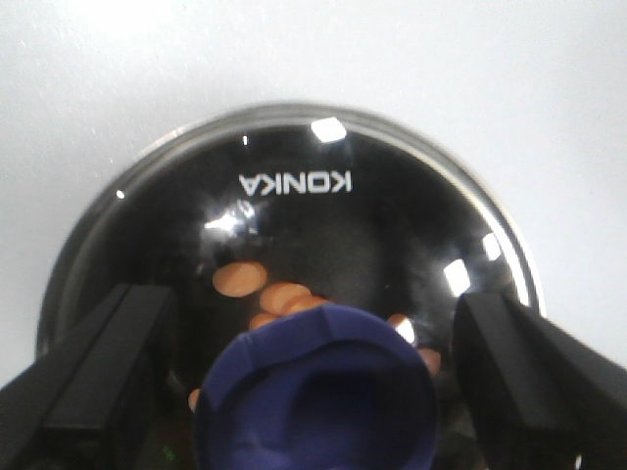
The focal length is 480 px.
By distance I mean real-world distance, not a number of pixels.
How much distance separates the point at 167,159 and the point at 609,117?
0.786 ft

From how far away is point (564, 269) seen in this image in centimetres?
27.1

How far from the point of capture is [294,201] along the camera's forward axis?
232 millimetres

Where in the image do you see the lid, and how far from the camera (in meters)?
[294, 214], 0.234 meters

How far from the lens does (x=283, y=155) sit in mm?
230

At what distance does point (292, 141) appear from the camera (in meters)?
0.230

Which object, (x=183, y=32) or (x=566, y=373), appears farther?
(x=183, y=32)

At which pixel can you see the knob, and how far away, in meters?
(318, 391), 0.089 meters

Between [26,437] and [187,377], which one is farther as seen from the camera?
[187,377]

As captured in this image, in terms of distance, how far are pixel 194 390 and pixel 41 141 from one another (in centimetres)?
14.6

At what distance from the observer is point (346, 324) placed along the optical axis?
0.092m

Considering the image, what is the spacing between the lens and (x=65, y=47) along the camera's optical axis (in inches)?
9.57

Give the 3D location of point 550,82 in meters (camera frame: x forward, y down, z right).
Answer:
(0.265, -0.071, 0.129)

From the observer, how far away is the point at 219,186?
22.9 cm

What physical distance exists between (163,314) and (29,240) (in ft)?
0.632

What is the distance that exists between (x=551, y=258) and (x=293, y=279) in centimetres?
14.5

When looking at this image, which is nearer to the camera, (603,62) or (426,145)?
(426,145)

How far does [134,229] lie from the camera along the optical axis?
0.218 metres

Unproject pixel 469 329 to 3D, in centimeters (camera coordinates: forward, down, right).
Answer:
(9.7, 2.3, 3.1)
